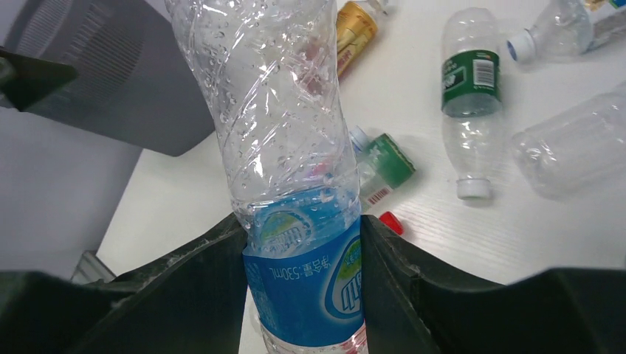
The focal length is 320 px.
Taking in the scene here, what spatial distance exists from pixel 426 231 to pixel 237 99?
0.33m

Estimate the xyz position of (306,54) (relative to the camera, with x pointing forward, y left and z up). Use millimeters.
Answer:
(124, 1, 47)

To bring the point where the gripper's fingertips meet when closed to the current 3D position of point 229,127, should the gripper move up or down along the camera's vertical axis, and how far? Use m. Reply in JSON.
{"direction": "up", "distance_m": 0.036}

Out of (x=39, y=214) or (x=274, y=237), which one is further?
(x=39, y=214)

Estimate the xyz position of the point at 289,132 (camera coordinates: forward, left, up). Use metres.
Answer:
(0.118, 0.008, 0.016)

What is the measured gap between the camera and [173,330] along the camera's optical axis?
5.6 centimetres

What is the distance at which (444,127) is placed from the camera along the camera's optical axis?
0.37m

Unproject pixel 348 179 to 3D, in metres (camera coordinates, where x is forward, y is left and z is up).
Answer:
(0.124, -0.015, -0.002)

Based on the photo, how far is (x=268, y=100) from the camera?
0.12 meters

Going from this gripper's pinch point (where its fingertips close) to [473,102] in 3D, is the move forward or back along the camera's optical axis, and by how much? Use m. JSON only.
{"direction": "forward", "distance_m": 0.195}

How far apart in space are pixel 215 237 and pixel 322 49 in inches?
3.37

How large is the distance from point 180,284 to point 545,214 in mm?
377

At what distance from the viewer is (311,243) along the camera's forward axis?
0.367ft

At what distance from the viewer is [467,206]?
368 millimetres

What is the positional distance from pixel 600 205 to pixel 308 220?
1.126 ft

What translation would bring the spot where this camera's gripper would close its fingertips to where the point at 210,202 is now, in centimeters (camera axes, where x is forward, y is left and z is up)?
(45.2, 18.7, -3.3)

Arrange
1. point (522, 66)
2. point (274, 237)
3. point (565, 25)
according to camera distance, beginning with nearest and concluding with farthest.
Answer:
point (274, 237)
point (565, 25)
point (522, 66)

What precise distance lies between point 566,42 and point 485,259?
0.818ft

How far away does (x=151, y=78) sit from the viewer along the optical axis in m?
0.51

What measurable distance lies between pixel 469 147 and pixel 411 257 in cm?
30.3

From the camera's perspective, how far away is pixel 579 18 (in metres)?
0.32

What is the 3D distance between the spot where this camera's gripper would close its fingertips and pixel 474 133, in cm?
27.5

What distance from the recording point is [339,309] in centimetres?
11.9

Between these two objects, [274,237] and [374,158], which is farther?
[374,158]

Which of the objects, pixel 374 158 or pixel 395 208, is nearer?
pixel 374 158

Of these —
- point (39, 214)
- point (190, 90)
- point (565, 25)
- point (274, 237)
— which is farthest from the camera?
point (39, 214)

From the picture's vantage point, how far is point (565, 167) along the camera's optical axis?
32.3 centimetres
